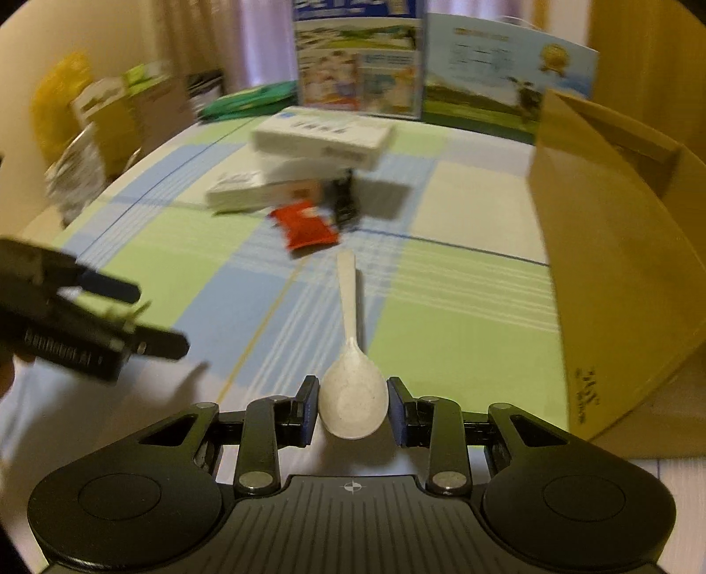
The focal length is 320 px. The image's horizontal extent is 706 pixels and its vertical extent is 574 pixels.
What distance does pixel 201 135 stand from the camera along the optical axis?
504 millimetres

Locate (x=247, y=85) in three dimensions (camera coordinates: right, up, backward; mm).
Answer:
(-527, 1099, -1320)

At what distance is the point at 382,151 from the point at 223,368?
21.6 centimetres

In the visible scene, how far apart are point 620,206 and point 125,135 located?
1.34 metres

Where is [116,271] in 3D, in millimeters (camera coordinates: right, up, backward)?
(-242, 35, -274)

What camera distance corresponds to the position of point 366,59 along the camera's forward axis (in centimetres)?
42.6

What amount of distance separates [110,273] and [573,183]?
43.0cm

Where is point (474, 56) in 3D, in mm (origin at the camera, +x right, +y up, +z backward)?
(184, 376, -368)

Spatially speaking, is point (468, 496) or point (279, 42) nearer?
point (468, 496)

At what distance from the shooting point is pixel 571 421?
15.8 centimetres

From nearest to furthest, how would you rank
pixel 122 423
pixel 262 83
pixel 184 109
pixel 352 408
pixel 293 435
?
pixel 293 435, pixel 352 408, pixel 122 423, pixel 184 109, pixel 262 83

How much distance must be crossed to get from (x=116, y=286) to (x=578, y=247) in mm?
341

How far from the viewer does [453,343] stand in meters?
0.21

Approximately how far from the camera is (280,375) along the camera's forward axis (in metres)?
0.20

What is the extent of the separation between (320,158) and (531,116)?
0.38 metres

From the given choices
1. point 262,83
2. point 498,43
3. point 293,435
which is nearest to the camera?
point 293,435

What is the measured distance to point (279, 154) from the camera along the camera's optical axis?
0.906 ft

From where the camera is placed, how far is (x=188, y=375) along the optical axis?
0.20 meters

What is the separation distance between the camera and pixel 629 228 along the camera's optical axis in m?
0.12

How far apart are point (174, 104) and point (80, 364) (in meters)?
1.39

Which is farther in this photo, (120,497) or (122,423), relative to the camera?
(122,423)

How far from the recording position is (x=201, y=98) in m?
1.17

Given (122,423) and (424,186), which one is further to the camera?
(424,186)
